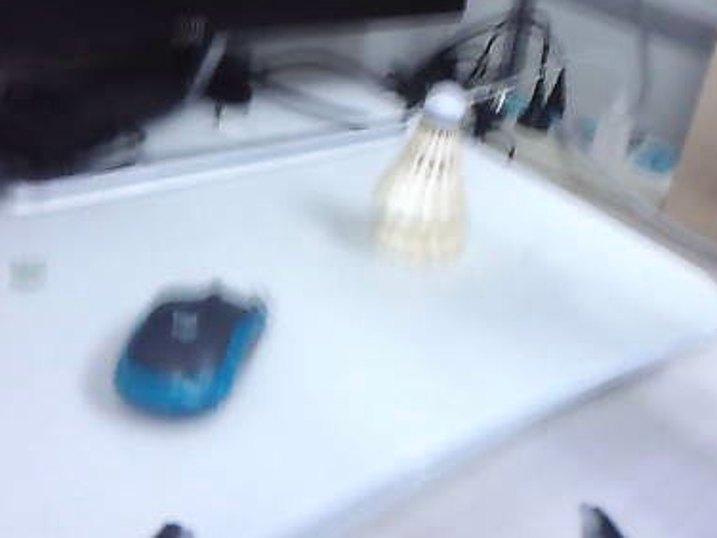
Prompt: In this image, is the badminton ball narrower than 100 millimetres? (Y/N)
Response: Y

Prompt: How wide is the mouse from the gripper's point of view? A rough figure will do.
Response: 51 millimetres

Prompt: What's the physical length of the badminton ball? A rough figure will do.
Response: 95 millimetres

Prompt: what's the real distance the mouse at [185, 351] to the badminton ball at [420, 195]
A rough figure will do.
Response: 196 millimetres

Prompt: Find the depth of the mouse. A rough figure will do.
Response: 399 millimetres

